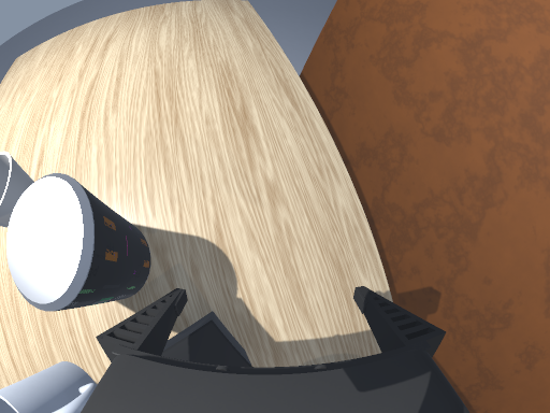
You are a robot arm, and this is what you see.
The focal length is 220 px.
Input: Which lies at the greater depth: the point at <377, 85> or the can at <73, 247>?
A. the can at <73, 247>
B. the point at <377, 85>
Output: B. the point at <377, 85>
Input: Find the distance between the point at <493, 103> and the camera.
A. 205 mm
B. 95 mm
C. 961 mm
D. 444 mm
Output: A. 205 mm
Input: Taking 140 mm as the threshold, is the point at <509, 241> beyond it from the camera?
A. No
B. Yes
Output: B. Yes
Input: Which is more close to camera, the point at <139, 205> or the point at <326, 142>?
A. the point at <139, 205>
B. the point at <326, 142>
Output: A. the point at <139, 205>
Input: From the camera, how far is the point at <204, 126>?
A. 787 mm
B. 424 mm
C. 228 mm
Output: C. 228 mm
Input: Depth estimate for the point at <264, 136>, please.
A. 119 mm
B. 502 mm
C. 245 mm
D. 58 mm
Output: C. 245 mm
